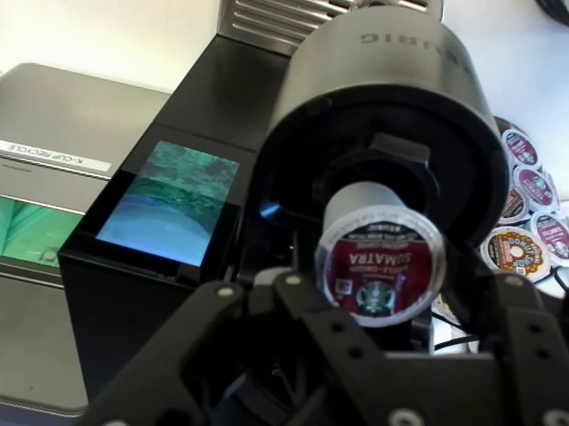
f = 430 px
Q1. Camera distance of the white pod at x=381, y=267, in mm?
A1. 155 millimetres

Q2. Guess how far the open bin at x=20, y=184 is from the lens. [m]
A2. 0.381 metres

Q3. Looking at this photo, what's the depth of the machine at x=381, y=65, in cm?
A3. 17.8 centimetres

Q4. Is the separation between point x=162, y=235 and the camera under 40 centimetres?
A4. yes

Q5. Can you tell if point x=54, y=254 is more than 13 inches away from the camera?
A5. yes

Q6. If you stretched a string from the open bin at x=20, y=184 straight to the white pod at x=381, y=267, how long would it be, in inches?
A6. 13.7 inches

